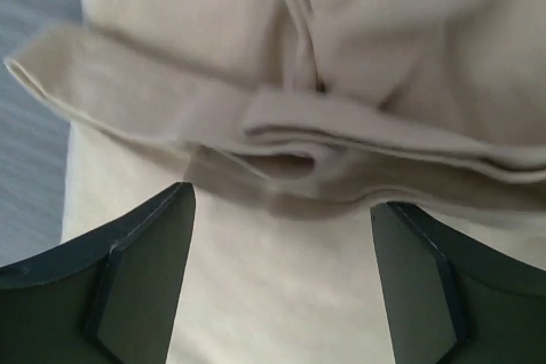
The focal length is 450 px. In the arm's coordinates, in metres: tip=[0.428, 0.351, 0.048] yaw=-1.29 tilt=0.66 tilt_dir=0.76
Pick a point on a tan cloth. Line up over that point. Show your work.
Tan cloth: at (463, 7)
Going straight down, the gripper lands at: (281, 189)
Gap right in the image ≈ 0.051 m
Gap up in the image ≈ 0.060 m
Image right, in the arm's axes = (cos(yaw), sin(yaw)) = (cos(-1.29), sin(-1.29)) = (0.277, -0.961)
Image up, in the arm's axes = (-sin(yaw), cos(yaw)) = (0.961, 0.277)
Move = gap right * image right + gap up * image up = 0.051 * (0.277, -0.961) + 0.060 * (0.961, 0.277) = (0.072, -0.032) m
New position = tip + move = (0.428, 0.351) + (0.072, -0.032) = (0.500, 0.319) m
Distance to move = sqrt(0.072^2 + (-0.032)^2) = 0.079 m
Already lined up (within 0.02 m)? 0.079 >= 0.02, so no
